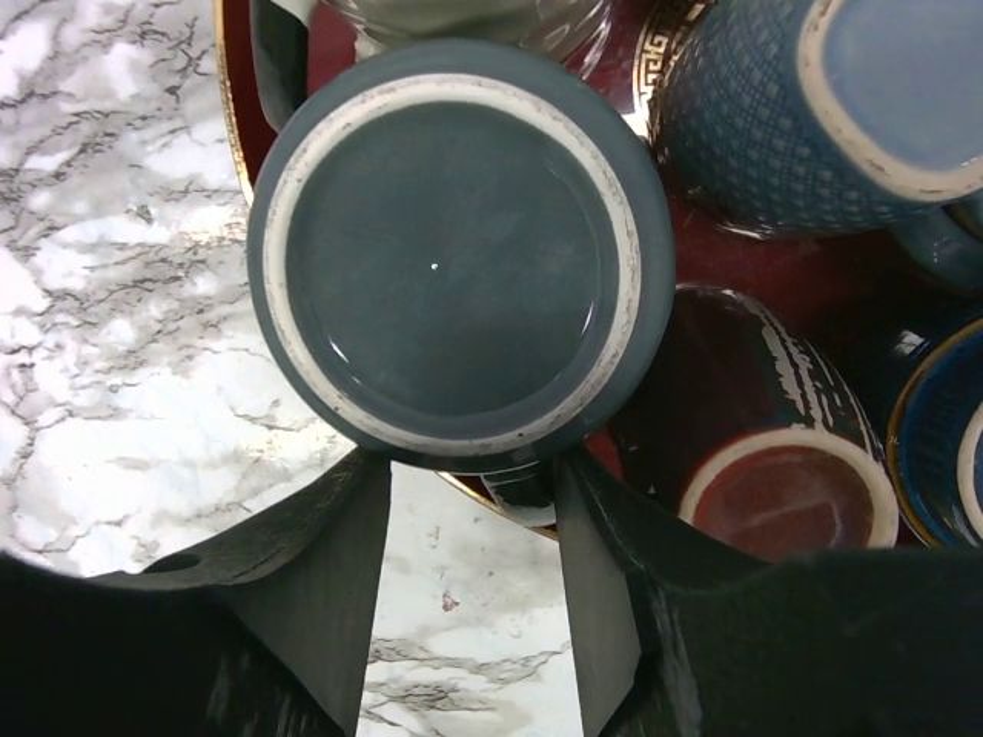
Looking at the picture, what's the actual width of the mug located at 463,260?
78 millimeters
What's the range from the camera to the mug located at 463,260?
109 millimeters
